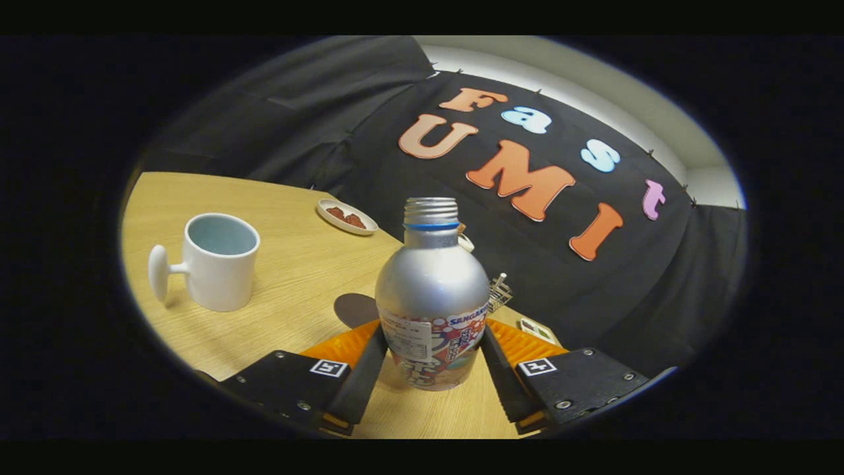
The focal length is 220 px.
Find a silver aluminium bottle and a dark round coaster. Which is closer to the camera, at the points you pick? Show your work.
Silver aluminium bottle: pixel (432, 291), depth ~ 9.5 cm
Dark round coaster: pixel (355, 309), depth ~ 30.5 cm
Depths: 9.5 < 30.5
Closer to the camera: silver aluminium bottle
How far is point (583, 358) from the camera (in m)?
0.066
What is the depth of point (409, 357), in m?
0.109
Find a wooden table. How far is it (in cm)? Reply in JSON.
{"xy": [296, 263], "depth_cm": 30.7}
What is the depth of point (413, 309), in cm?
9.6
